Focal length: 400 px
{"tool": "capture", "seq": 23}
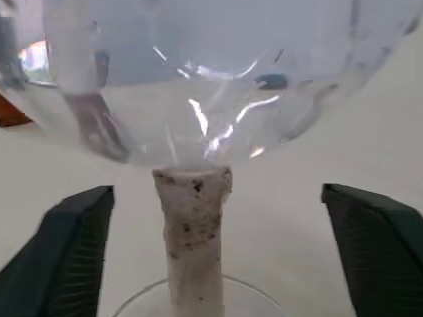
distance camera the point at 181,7 67 mm
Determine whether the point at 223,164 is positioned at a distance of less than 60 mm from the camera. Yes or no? no
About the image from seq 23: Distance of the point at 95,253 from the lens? 81 mm
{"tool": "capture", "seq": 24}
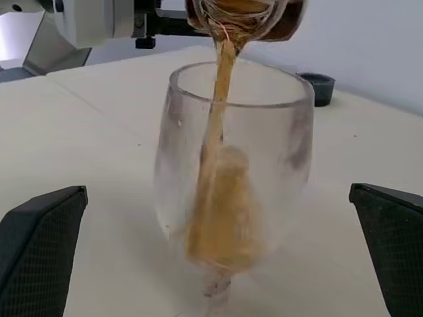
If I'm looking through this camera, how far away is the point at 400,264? 85 mm
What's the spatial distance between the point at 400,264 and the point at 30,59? 1097 mm
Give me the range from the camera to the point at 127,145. 499 mm
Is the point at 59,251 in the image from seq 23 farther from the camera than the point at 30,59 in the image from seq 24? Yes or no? no
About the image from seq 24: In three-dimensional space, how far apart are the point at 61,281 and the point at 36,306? 13 mm
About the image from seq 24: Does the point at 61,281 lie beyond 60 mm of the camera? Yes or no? yes
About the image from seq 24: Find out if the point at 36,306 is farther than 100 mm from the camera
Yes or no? no
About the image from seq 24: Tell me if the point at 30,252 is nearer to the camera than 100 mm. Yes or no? yes
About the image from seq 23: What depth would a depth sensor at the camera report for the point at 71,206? 80 mm
